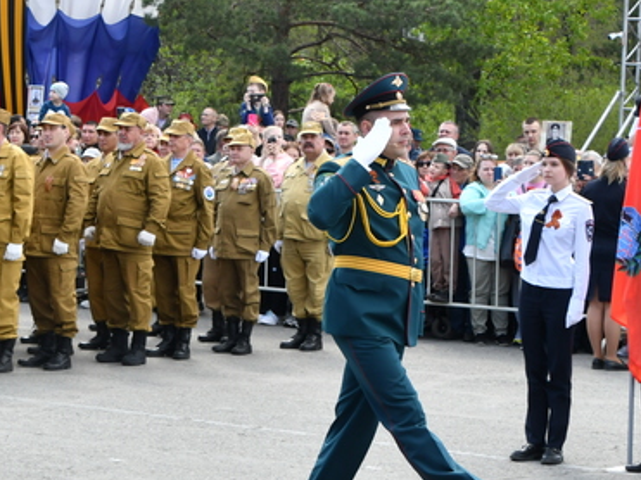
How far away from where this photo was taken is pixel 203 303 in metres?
17.7

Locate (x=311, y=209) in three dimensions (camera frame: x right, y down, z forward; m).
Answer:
(-0.04, -0.13, 7.36)

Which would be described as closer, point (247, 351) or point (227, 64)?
point (247, 351)

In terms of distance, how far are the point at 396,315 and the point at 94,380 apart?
607cm

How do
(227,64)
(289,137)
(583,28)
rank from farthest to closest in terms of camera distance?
(583,28)
(227,64)
(289,137)

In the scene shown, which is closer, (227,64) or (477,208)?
(477,208)

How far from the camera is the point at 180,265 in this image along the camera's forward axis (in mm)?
15021

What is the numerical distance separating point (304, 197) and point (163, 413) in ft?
14.5

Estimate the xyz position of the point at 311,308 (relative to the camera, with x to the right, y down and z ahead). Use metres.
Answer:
(-0.08, 0.62, 15.64)

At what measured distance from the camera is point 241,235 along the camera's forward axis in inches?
612

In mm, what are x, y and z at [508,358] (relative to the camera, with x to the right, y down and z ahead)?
(1714, 1079, 15635)

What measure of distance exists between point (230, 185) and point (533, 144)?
15.0 ft

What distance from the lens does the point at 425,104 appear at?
28431 millimetres

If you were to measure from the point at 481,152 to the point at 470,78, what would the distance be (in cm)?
1179

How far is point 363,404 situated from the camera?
761cm

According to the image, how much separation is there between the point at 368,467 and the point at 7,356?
185 inches

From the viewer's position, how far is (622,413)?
12501 mm

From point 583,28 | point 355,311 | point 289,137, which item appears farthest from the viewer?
point 583,28

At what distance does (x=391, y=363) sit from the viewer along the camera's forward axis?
748 centimetres

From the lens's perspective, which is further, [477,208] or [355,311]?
[477,208]

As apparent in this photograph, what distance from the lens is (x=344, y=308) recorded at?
7586mm

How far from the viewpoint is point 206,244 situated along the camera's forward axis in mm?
15264

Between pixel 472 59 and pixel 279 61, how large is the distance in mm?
3294
